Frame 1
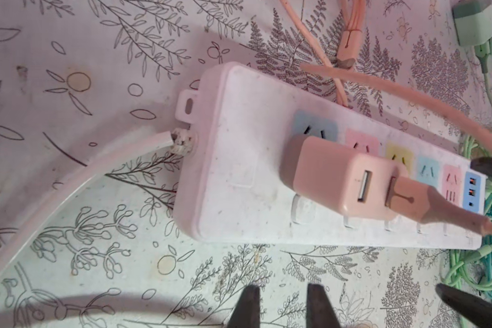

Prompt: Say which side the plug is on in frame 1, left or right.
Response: right

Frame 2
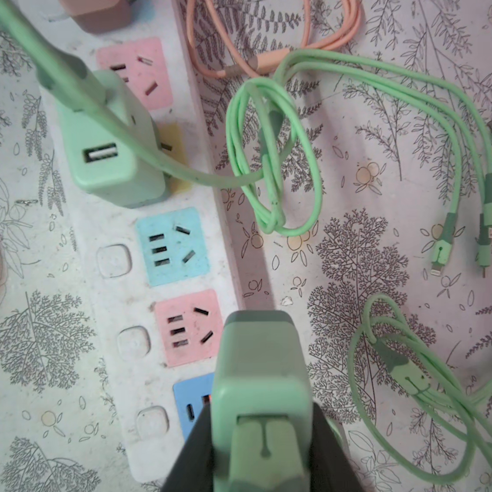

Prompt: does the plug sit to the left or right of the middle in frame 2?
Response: left

